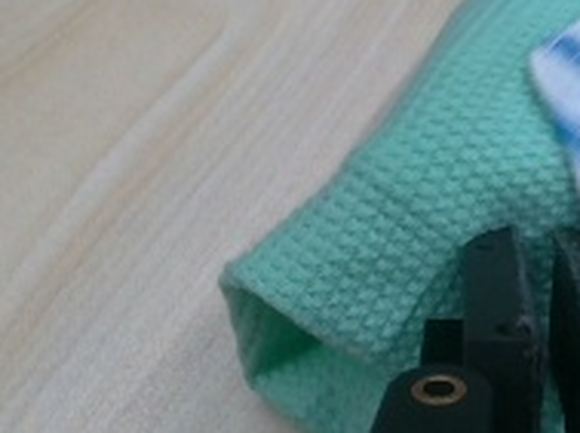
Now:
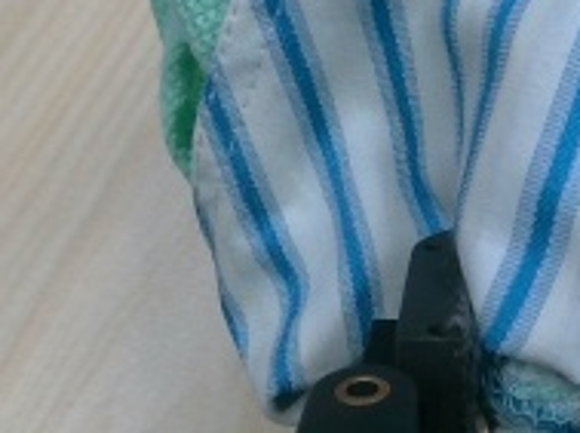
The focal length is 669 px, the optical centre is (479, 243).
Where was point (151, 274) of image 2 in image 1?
out of view
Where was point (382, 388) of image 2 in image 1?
on the gripper
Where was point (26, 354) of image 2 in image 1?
out of view
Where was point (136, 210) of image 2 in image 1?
out of view
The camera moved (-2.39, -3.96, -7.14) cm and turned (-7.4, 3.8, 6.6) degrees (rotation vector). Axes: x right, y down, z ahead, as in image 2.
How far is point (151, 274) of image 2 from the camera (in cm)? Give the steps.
Same point in image 1: out of view, so can't triangulate
Estimated depth ≈ 19.4 cm
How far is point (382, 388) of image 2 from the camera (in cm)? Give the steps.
Same point in image 1: it moves with the camera, so can't triangulate
Estimated depth ≈ 7.2 cm
